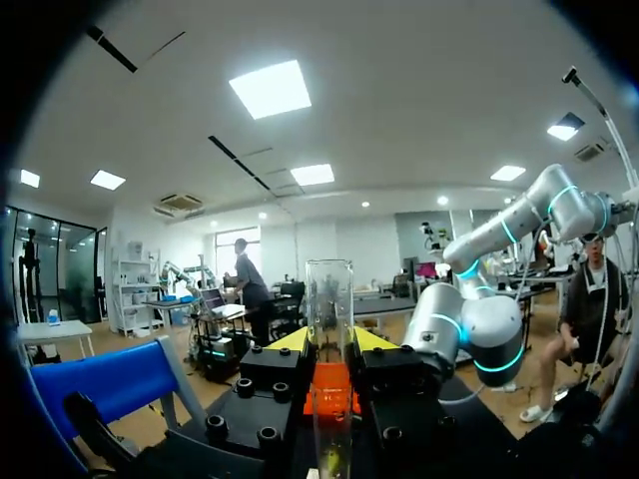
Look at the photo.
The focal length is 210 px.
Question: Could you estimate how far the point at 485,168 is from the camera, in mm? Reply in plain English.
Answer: The point at 485,168 lies at roughly 2844 millimeters from the camera.

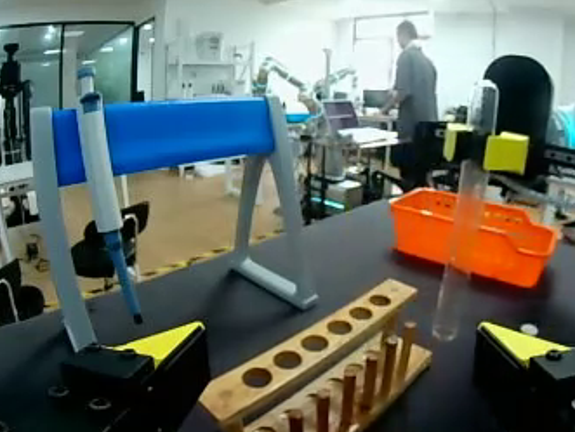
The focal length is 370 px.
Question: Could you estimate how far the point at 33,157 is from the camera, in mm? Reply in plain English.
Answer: The point at 33,157 lies at roughly 262 millimeters from the camera.

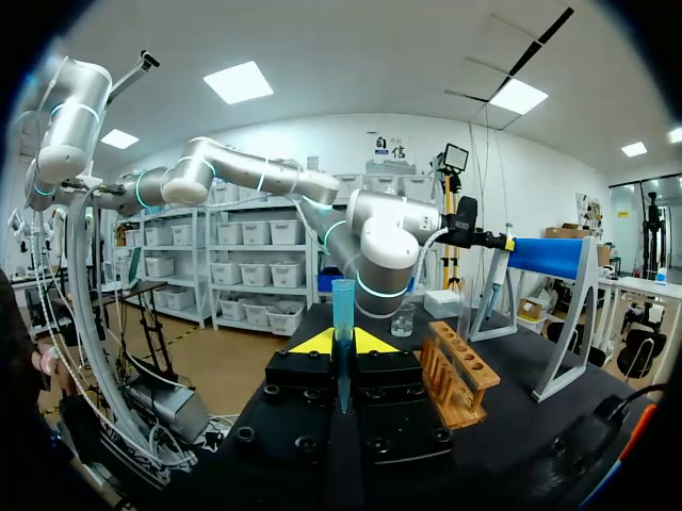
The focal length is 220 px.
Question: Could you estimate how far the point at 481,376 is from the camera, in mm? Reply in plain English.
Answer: The point at 481,376 lies at roughly 221 millimeters from the camera.

